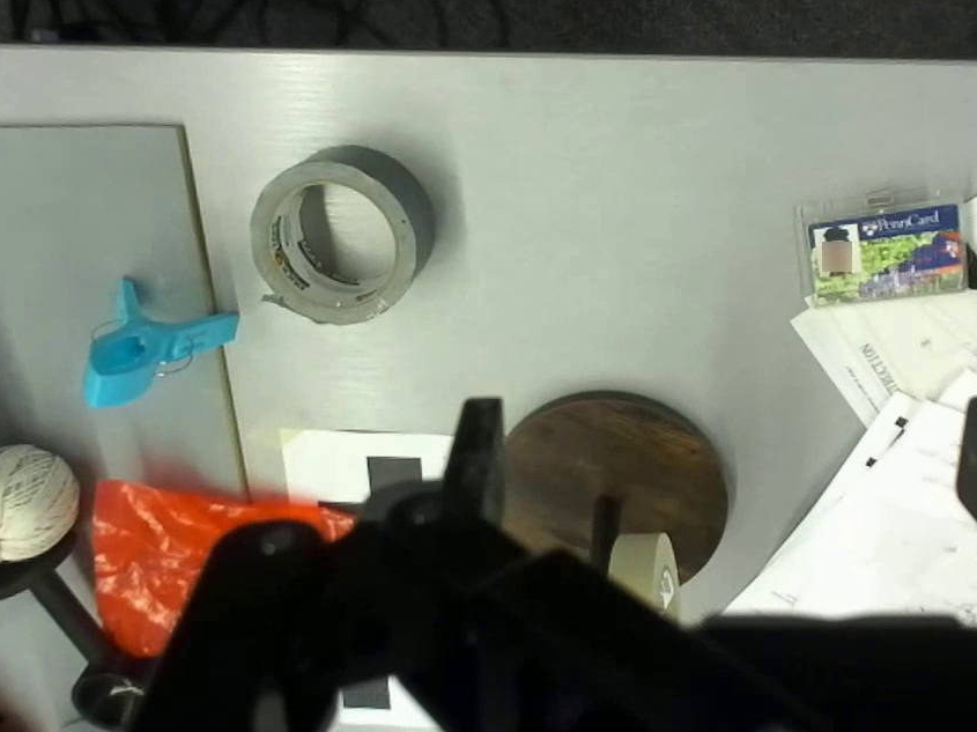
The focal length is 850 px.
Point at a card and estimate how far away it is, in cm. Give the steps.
Position in the image: (886, 254)
Edge pixels: (880, 214), (890, 297)
Size in the image = sqrt((890 - 880)^2 + (297 - 214)^2) = 84 px
Real size ≈ 5.2 cm
Distance from the camera = focal length * real size / size in the image = 850 * 5.2 / 84 = 52.6 cm
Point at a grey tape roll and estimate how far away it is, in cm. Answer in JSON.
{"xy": [411, 212], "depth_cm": 51.3}
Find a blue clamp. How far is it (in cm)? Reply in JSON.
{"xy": [133, 355], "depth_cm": 52.9}
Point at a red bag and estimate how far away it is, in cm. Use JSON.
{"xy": [156, 559], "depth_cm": 63.6}
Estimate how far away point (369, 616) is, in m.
0.114
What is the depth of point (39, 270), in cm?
59.5
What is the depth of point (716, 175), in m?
0.524
